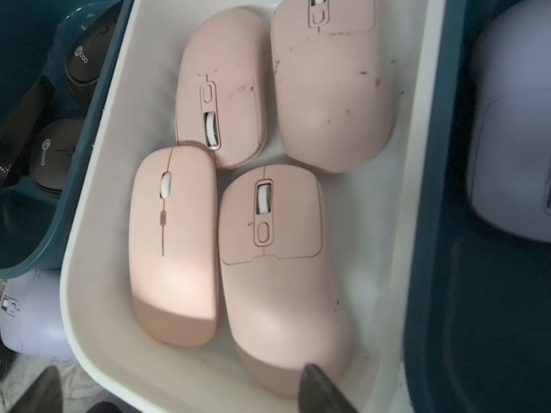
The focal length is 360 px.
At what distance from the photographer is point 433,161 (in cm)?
14.5

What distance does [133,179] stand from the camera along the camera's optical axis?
0.708 ft

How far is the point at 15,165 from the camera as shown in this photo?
0.800ft

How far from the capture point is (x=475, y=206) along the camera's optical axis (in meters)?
0.183

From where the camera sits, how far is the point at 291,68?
0.654 ft

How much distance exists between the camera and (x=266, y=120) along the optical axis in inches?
8.97

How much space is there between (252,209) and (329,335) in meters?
0.065

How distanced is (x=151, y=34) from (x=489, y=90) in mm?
177

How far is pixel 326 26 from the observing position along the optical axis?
19.6 cm

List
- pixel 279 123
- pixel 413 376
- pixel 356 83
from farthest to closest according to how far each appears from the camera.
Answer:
1. pixel 279 123
2. pixel 356 83
3. pixel 413 376

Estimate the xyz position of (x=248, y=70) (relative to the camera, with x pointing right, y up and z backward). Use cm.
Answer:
(-1.7, 7.4, -21.0)

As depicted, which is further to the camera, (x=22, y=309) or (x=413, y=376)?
(x=22, y=309)

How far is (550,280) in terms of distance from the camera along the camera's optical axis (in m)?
0.187

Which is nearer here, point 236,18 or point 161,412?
point 161,412

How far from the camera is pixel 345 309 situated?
0.193m

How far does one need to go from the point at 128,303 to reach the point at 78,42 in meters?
0.199

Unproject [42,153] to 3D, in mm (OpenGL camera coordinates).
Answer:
(-178, 38, -243)

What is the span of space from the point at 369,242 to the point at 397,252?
64mm

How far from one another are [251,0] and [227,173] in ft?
0.370

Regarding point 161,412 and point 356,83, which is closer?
point 161,412

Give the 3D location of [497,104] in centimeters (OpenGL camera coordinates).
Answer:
(8.7, 4.0, -17.5)

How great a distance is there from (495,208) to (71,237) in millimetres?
199

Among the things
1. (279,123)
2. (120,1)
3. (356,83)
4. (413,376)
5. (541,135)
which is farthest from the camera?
(120,1)
